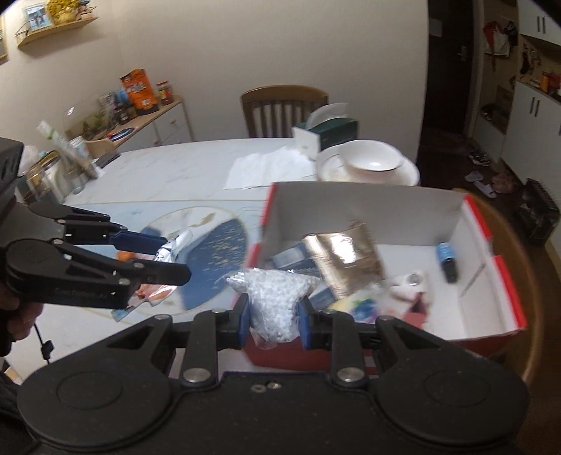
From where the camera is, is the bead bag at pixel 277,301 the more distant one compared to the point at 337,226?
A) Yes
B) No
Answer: B
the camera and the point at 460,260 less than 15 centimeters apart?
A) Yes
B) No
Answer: B
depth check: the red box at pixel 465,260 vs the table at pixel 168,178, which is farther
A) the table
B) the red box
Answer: A
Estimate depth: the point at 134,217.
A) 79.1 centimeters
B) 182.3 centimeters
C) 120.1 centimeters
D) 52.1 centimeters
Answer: D
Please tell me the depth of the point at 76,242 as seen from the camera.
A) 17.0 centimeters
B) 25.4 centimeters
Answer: A
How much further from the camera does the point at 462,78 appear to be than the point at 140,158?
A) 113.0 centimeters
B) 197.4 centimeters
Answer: A
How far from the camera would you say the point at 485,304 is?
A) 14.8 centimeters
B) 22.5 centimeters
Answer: B
